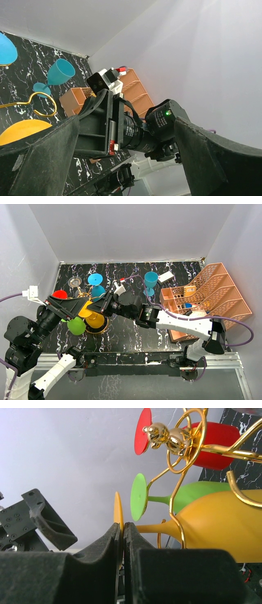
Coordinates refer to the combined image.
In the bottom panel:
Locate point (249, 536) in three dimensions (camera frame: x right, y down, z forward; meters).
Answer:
(0.100, 0.025, 0.136)

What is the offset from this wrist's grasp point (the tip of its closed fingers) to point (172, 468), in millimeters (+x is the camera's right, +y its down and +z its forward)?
(56, -62, 39)

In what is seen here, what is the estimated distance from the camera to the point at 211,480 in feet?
1.69

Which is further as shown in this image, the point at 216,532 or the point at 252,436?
the point at 252,436

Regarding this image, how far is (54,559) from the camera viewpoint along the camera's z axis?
0.105 feet

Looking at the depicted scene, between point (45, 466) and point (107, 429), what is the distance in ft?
0.73

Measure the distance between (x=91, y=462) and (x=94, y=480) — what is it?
0.06 m

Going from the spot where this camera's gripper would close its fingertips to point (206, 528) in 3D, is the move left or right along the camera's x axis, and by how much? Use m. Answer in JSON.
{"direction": "right", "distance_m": 0.076}

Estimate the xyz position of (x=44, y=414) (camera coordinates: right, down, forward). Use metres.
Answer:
(-0.238, -0.256, 0.436)

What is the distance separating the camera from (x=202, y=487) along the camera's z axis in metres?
0.26

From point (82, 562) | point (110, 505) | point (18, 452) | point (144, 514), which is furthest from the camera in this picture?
point (144, 514)

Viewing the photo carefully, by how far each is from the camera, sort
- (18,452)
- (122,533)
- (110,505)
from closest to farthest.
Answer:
(122,533), (18,452), (110,505)

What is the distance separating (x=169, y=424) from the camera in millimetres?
511

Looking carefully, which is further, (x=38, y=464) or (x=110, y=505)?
(x=110, y=505)

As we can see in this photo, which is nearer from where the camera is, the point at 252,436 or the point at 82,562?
the point at 82,562

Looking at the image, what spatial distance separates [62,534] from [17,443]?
0.43m

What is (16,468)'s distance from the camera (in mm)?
483

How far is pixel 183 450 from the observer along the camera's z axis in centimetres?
16.6

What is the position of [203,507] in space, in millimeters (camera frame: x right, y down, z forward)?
(70, 0, 153)

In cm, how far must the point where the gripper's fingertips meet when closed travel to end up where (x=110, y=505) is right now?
45.8

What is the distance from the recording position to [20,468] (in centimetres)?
48.5

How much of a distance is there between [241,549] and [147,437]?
138 millimetres

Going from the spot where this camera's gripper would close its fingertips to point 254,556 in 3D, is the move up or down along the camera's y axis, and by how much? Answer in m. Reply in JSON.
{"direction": "down", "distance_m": 0.026}

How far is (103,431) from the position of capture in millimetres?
484

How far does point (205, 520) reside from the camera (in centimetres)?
14.7

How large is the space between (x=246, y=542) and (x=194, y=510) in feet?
0.16

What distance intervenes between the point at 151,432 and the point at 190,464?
0.160 feet
